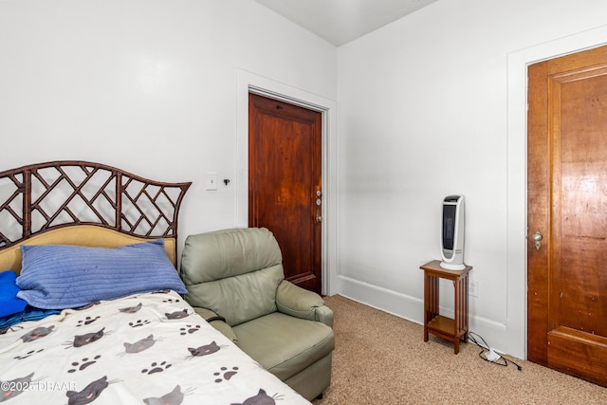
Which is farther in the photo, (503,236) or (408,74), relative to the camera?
(408,74)

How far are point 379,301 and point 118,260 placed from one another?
2350 mm

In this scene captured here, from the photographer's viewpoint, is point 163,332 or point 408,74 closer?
point 163,332

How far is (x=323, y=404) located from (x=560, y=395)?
1.39m

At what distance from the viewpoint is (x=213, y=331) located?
111cm

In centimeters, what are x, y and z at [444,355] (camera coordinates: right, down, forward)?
(102, 111, 208)

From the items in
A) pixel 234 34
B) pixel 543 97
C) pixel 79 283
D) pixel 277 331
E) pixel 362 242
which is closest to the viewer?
pixel 79 283

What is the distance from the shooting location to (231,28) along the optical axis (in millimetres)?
2322

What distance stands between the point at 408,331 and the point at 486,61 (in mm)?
2247

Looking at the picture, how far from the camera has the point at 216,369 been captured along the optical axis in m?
0.84

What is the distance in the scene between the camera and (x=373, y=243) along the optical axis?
2959 millimetres

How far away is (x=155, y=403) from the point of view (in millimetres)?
696

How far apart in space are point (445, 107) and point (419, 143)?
1.15 ft

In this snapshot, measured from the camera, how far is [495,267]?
7.16 ft

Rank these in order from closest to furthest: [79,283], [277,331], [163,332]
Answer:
1. [163,332]
2. [79,283]
3. [277,331]

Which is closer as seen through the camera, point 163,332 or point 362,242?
point 163,332

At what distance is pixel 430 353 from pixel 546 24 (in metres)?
2.42

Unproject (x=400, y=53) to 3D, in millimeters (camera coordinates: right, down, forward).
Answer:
(916, -1403, 2711)

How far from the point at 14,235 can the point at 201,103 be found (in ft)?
4.44

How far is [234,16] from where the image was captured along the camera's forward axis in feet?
7.66

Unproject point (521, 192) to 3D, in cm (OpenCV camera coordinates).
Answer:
(155, -7, 205)

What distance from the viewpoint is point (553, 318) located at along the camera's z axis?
6.43ft

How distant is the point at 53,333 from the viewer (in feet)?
3.39
